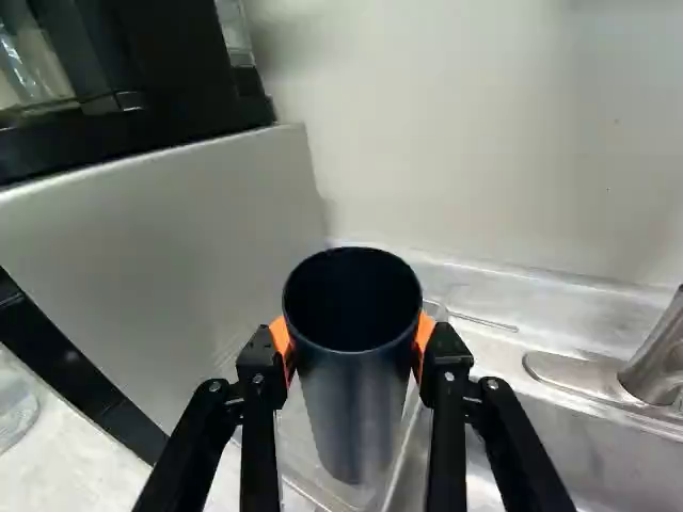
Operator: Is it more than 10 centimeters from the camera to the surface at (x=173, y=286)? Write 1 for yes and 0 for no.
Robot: 1
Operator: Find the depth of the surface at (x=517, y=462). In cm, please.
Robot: 8.8 centimeters.
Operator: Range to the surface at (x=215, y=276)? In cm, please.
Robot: 29.3 centimeters.
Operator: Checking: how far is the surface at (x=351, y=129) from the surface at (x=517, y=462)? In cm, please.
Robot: 44.6 centimeters.
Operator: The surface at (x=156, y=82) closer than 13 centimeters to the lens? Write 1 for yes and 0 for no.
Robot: 0
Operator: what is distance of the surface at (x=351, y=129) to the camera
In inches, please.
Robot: 16.5 inches.
